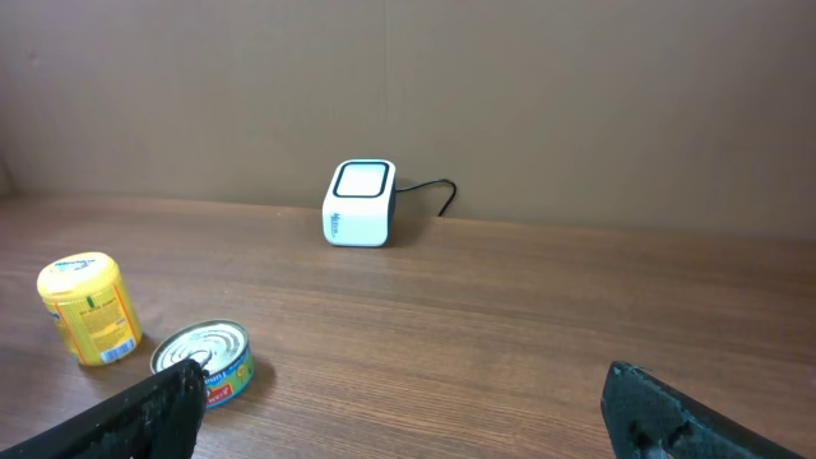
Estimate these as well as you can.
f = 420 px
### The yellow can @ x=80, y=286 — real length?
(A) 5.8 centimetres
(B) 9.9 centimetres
B

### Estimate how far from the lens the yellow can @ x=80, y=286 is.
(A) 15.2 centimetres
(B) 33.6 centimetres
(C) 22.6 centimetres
B

